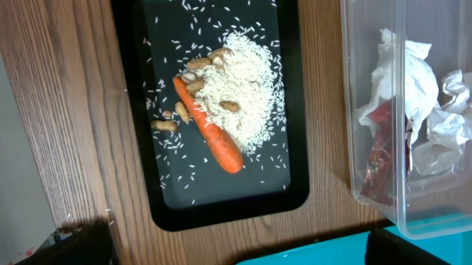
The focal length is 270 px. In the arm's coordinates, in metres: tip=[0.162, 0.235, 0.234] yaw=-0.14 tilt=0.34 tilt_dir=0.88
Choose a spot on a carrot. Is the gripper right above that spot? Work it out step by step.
Carrot: at (225, 150)
Spot straight below the gripper: (202, 139)
Error right in the image ≈ 0.025 m
Error up in the image ≈ -0.011 m
Image right, in the arm's axes = (cos(yaw), sin(yaw)) = (cos(-0.14), sin(-0.14)) = (0.990, -0.140)
Image up, in the arm's axes = (-sin(yaw), cos(yaw)) = (0.140, 0.990)
Move = error right · image right + error up · image up = 0.025 · (0.990, -0.140) + (-0.011) · (0.140, 0.990) = (0.023, -0.014) m
Target = tip + move = (0.162, 0.235) + (0.023, -0.014) = (0.185, 0.221) m
Distance to move = √(0.023² + (-0.014)²) = 0.027 m
Lined up (within 0.02 m)? 0.027 ≥ 0.02, so no
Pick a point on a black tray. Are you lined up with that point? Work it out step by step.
Black tray: at (245, 195)
Spot straight below the gripper: (202, 139)
Error right in the image ≈ 0.054 m
Error up in the image ≈ -0.075 m
Image right, in the arm's axes = (cos(yaw), sin(yaw)) = (cos(-0.14), sin(-0.14)) = (0.990, -0.140)
Image up, in the arm's axes = (-sin(yaw), cos(yaw)) = (0.140, 0.990)
Move = error right · image right + error up · image up = 0.054 · (0.990, -0.140) + (-0.075) · (0.140, 0.990) = (0.043, -0.082) m
Target = tip + move = (0.162, 0.235) + (0.043, -0.082) = (0.205, 0.153) m
Distance to move = √(0.043² + (-0.082)²) = 0.093 m
Lined up (within 0.02 m)? 0.093 ≥ 0.02, so no
